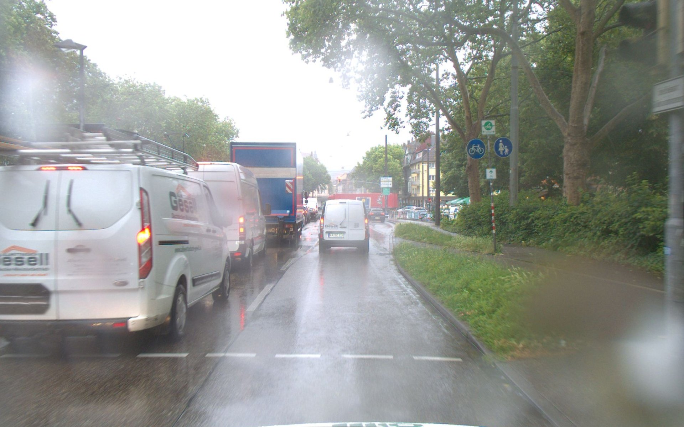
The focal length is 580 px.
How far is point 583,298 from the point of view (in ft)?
23.0

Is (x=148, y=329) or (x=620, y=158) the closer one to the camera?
(x=148, y=329)

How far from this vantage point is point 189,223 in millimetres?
7094

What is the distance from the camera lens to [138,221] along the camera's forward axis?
229 inches

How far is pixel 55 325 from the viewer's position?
18.2ft

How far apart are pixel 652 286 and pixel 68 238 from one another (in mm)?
8775

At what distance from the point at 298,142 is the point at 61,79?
4040 cm

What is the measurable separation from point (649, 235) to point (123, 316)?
1210 centimetres

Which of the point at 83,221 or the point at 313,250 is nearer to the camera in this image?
the point at 83,221

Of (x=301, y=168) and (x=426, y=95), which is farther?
(x=426, y=95)

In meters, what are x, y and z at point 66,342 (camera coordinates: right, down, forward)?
(-2.77, 1.25, 5.66)

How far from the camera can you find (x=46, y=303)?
566 centimetres

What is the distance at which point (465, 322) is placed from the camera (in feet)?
24.5

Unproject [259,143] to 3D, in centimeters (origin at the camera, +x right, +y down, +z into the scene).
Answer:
(-341, -245, 2222)

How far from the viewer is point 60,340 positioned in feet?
18.5

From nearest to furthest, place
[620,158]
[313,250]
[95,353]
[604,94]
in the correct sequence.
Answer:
1. [95,353]
2. [313,250]
3. [604,94]
4. [620,158]

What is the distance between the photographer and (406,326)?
752cm

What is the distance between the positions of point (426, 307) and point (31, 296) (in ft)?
18.4

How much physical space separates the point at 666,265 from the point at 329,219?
10.3 meters

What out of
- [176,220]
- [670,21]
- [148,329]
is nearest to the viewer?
[670,21]

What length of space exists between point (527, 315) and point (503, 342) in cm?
49

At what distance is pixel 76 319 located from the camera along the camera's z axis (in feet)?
18.8

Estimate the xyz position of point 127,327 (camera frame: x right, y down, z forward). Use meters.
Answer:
(-2.21, 1.12, 5.76)
